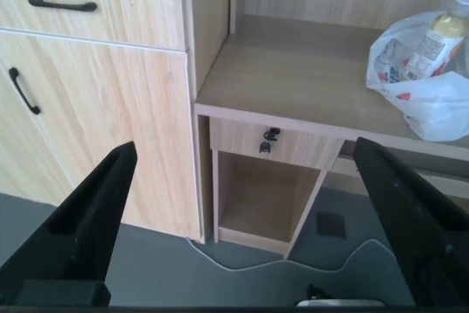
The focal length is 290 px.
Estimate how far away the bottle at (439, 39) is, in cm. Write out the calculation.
Physical span ≈ 6.2 cm
Edges: (427, 31), (456, 50)
Span in the image = √((456 − 427)² + (50 − 31)²) = 35 px
Depth = focal length × physical span ÷ span in the image = 290 × 6.2 ÷ 35 = 51.4 cm
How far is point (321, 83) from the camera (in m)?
0.589
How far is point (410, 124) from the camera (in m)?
0.507
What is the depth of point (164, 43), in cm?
46.7
